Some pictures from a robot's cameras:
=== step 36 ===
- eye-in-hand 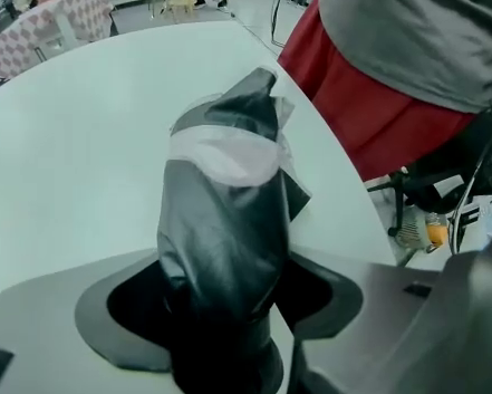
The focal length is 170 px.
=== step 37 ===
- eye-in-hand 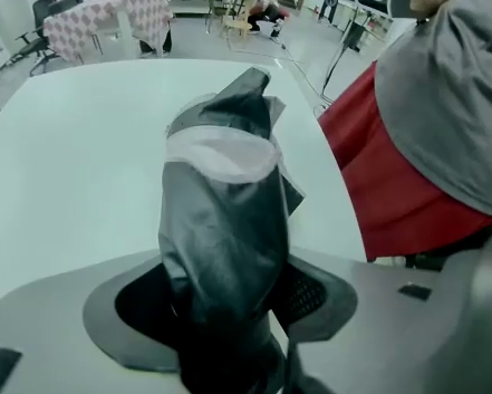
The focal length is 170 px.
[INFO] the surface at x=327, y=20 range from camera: 252.0cm
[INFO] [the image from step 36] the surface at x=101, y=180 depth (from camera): 10.6cm
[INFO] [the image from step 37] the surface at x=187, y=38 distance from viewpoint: 161.6cm
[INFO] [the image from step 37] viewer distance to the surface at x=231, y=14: 156.2cm
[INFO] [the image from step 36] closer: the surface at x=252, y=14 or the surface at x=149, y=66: the surface at x=149, y=66
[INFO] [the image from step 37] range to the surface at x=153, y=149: 15.3cm
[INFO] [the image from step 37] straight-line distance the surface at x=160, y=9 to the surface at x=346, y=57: 303.0cm
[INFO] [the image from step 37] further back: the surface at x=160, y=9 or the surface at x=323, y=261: the surface at x=160, y=9
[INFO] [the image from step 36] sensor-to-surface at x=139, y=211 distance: 10.8cm
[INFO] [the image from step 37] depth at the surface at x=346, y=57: 216.5cm
